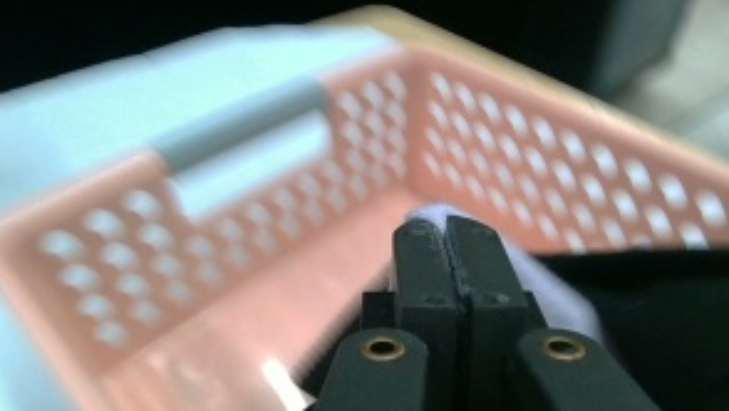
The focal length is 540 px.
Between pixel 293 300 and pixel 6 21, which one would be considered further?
pixel 6 21

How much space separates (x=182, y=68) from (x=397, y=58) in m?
0.244

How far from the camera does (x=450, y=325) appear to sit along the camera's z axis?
80 millimetres

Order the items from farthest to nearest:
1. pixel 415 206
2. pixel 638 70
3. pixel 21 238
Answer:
1. pixel 638 70
2. pixel 415 206
3. pixel 21 238

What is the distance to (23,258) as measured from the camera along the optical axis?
181 millimetres

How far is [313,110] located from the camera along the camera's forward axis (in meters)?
0.244

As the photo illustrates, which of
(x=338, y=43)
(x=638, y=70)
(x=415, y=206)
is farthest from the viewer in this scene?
(x=638, y=70)

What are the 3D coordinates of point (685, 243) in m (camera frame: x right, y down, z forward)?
(0.129, 0.015, 0.207)

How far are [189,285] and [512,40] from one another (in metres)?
1.329

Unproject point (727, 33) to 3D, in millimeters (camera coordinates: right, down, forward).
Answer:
(1521, -722, 2193)

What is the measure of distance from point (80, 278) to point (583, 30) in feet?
4.573

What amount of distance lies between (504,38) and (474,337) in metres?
1.439

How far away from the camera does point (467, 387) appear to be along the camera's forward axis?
0.080 meters

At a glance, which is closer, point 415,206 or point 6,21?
point 415,206

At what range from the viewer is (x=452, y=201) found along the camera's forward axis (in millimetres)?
294

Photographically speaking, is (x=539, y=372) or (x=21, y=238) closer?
(x=539, y=372)

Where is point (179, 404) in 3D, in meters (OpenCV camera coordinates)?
(-0.071, 0.077, 0.206)

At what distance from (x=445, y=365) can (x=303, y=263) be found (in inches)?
7.39

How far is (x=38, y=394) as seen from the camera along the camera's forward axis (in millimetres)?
212

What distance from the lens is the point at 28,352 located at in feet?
0.752

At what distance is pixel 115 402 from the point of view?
0.208m

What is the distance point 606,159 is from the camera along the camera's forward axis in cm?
22.0

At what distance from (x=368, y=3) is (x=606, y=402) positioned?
151.8cm
